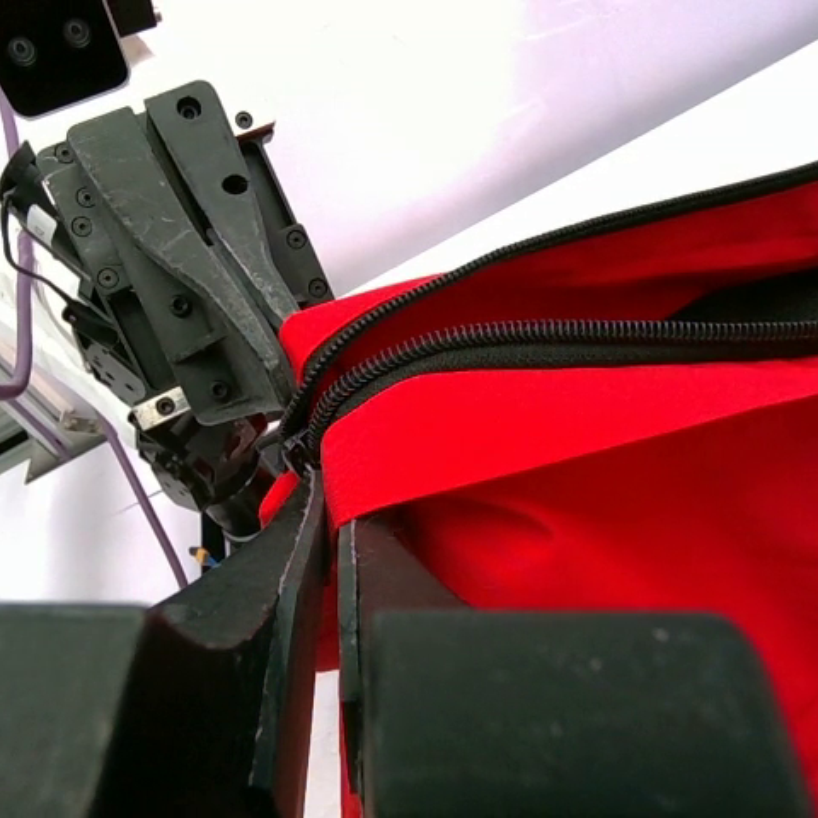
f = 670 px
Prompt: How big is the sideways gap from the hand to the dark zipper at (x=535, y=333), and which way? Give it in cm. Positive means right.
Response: +3.9

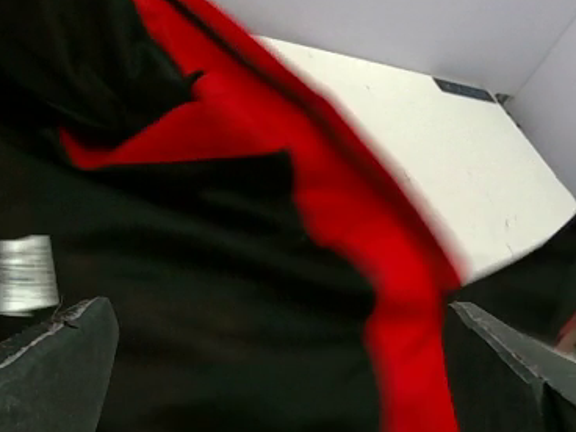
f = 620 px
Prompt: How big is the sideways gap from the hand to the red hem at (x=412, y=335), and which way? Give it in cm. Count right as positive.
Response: +7.2

